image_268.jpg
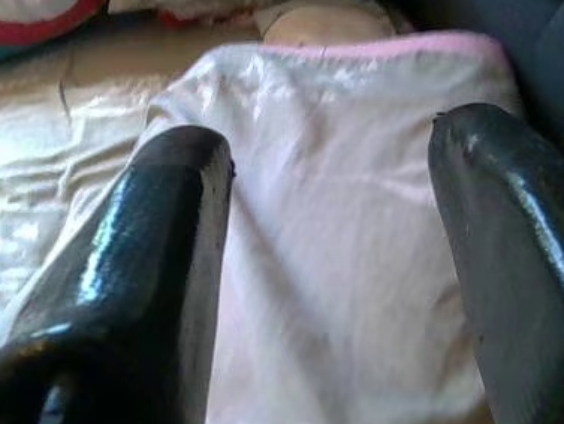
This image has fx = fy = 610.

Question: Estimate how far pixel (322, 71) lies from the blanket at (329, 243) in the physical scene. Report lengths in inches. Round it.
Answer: 10

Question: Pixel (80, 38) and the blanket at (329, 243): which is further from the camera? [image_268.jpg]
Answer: pixel (80, 38)

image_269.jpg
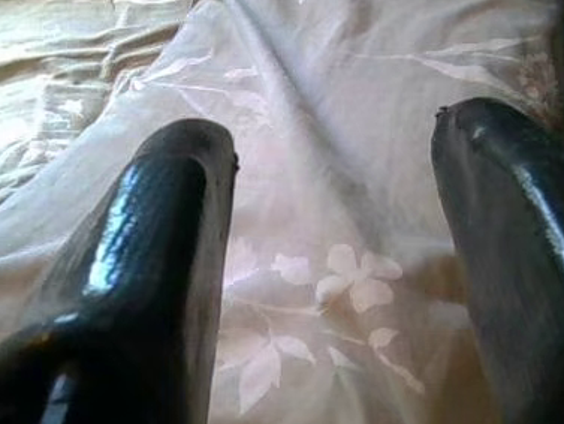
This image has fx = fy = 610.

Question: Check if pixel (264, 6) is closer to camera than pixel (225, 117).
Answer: no

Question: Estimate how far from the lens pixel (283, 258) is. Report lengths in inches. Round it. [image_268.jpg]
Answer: 16

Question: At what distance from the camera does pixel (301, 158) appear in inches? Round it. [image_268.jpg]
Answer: 19

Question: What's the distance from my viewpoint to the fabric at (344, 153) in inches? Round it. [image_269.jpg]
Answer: 15

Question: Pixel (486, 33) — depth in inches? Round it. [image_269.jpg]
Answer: 18

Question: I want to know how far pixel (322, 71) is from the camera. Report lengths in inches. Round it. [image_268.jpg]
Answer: 23

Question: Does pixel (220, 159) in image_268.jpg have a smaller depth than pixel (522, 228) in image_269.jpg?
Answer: no

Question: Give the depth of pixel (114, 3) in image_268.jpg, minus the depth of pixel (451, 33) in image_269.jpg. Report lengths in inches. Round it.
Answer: 15

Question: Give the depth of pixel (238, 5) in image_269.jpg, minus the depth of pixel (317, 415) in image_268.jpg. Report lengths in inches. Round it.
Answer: 11

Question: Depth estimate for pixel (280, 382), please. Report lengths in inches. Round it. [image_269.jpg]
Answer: 11

